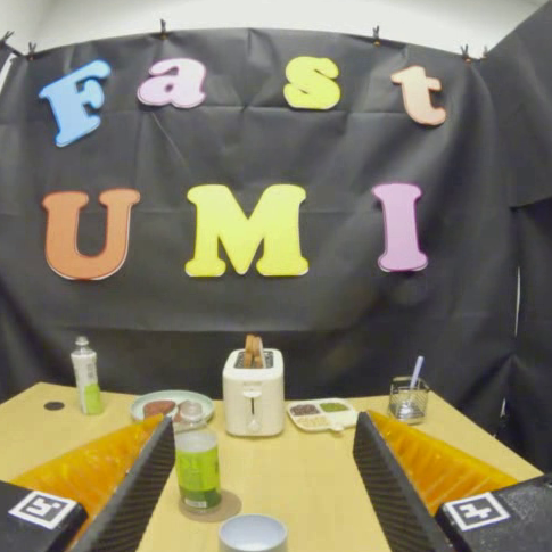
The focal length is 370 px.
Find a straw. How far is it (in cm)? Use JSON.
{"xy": [417, 371], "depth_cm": 78.5}
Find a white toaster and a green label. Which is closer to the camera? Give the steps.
White toaster: at (253, 390), depth ≈ 68.0 cm
Green label: at (198, 468), depth ≈ 41.2 cm
Comparison: 41.2 < 68.0
Closer to the camera: green label
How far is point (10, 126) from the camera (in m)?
0.918
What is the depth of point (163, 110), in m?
1.032
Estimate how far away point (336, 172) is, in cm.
106.4
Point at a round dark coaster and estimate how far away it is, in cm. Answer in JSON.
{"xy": [221, 511], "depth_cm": 42.1}
